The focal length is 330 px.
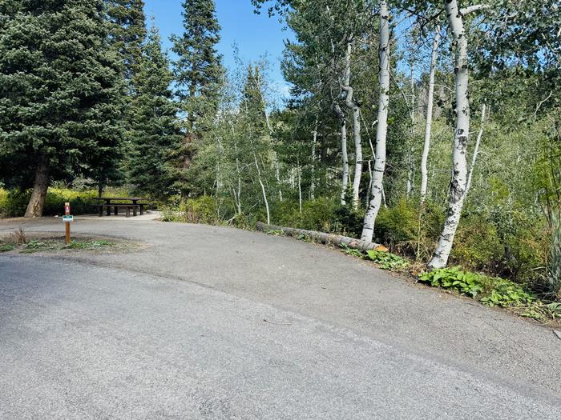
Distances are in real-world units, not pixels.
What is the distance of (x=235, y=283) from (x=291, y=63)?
41.7 ft

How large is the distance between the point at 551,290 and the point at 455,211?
1572mm

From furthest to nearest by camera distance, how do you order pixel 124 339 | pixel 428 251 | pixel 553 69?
1. pixel 428 251
2. pixel 553 69
3. pixel 124 339

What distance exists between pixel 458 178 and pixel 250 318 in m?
3.88

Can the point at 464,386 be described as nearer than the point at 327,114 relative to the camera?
Yes

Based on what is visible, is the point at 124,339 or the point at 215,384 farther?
the point at 124,339

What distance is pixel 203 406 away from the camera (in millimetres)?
1991

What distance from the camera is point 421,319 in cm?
350

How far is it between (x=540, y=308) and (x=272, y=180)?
10283mm

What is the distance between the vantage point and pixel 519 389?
2297 millimetres

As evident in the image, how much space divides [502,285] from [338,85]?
23.4ft

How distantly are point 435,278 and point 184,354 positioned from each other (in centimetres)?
370

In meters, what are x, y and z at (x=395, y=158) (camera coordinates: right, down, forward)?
(5.04, -2.28, 14.41)

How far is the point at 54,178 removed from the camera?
589 inches

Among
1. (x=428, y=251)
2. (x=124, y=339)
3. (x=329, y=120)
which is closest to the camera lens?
(x=124, y=339)

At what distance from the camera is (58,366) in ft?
7.77

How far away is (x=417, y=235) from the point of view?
6.68 metres

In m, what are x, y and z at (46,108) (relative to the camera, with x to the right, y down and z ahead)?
(-8.35, -3.64, 11.77)

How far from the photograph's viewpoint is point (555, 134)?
4867 millimetres

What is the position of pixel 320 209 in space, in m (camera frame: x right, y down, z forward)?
(1.27, -0.03, 10.34)

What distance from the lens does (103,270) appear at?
500 centimetres

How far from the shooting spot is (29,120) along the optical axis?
12.2 meters

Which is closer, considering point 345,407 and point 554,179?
point 345,407
